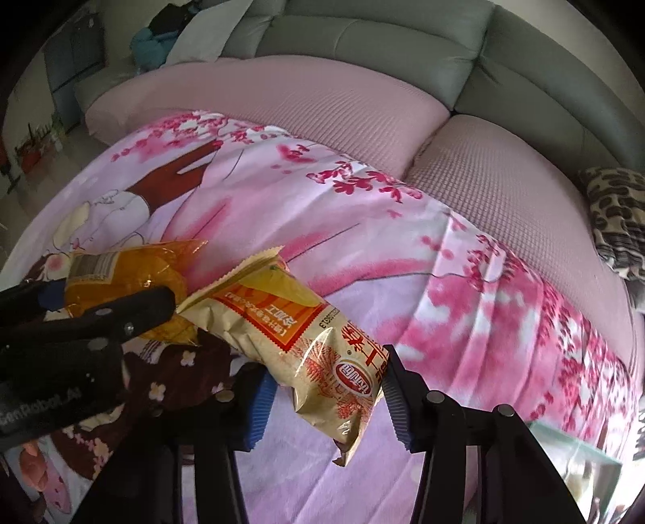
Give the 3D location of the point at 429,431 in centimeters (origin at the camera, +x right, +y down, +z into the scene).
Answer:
(3.1, 4.4, 6.1)

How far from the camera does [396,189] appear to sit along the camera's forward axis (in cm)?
21.4

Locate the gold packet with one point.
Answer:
[307, 342]

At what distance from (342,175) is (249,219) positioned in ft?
0.320

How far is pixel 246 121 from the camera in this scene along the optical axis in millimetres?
286

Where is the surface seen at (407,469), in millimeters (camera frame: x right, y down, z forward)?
(46, 106, 108)

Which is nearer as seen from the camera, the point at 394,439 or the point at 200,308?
the point at 200,308

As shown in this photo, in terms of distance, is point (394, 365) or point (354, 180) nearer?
point (394, 365)

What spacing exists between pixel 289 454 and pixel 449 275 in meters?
0.164

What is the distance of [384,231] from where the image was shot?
0.185 m

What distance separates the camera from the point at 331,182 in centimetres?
20.7

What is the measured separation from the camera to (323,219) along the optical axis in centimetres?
18.4

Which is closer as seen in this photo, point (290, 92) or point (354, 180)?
point (354, 180)

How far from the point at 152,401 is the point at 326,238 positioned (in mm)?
162

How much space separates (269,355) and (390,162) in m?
0.306

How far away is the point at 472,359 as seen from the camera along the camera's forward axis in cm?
14.2

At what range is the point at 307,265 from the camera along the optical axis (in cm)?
16.3

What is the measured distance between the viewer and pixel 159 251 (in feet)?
0.368
